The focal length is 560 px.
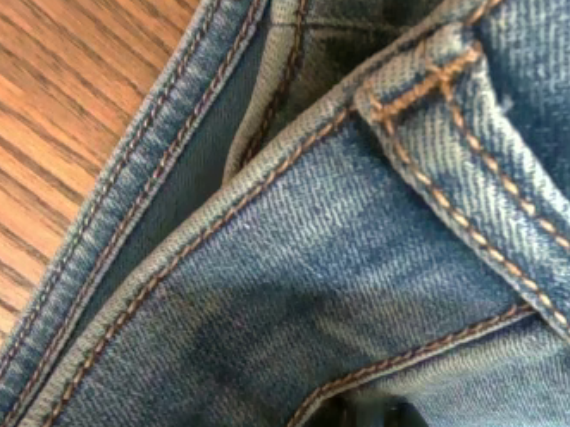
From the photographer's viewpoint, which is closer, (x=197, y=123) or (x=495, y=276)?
(x=495, y=276)

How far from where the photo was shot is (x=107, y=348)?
0.094 m

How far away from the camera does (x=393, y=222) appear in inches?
3.23

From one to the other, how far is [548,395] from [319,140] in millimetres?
57

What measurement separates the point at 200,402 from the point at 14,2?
0.077m

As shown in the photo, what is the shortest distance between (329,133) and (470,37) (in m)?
0.023

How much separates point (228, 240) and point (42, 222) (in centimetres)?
4.4

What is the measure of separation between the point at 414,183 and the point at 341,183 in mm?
11

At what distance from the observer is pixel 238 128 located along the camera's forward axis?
103mm

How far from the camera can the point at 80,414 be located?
9.4cm

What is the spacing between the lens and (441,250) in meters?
0.083

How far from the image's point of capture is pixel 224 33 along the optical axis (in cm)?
10.1

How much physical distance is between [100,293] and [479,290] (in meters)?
0.070

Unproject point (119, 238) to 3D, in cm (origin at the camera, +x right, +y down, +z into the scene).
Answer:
(-3.0, 0.5, 11.0)

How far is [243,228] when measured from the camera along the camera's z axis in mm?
88

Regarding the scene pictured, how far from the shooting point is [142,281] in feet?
0.306

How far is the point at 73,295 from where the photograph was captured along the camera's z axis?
0.113 m

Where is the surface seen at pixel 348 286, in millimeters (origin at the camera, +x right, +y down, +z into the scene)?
(11, 12, 90)

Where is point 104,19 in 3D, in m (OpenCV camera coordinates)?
(-0.031, -0.034, 0.105)

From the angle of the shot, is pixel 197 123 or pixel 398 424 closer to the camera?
pixel 398 424

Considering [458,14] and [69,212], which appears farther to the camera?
[69,212]
